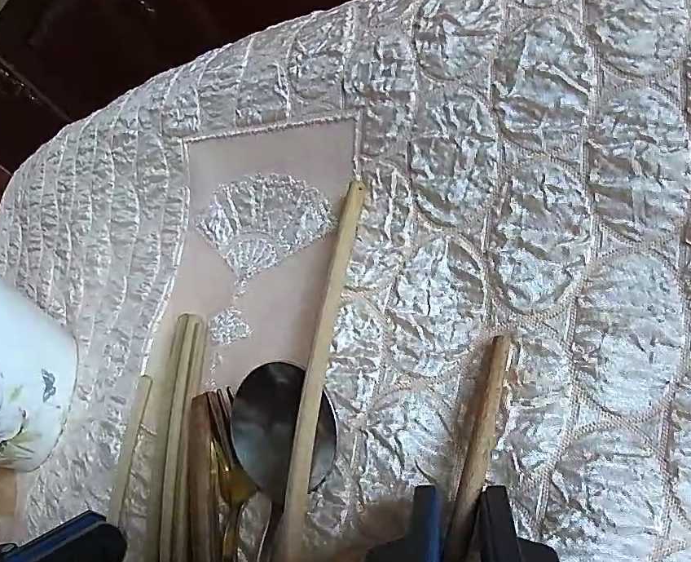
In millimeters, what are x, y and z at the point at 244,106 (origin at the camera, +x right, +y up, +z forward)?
(-45, 74, 203)

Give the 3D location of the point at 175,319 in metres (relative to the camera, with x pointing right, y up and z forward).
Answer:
(-0.075, -0.014, 0.213)

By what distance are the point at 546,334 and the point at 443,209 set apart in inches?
1.96

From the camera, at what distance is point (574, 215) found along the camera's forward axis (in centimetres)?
12.8

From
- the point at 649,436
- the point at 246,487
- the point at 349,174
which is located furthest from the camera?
the point at 349,174

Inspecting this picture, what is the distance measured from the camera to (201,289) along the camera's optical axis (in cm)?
21.1

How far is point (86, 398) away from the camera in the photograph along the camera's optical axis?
23.2cm

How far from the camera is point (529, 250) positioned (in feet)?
0.440

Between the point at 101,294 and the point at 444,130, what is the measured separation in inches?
8.36

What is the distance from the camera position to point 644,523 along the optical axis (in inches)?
3.52

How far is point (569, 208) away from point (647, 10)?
67 millimetres

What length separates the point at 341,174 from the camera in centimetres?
17.8

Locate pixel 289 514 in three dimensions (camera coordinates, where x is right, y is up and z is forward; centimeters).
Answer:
(-1.8, -6.6, 13.3)

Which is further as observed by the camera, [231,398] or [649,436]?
[231,398]

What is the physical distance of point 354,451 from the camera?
139mm

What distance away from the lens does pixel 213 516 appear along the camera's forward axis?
152 mm

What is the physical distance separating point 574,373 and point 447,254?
2.05 inches

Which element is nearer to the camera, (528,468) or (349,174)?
(528,468)

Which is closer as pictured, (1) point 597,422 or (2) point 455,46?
(1) point 597,422

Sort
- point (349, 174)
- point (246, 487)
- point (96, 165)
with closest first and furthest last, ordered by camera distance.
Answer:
point (246, 487)
point (349, 174)
point (96, 165)

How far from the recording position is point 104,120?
0.281m

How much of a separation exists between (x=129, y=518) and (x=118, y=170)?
0.610ft

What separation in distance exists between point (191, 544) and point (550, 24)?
0.662 feet
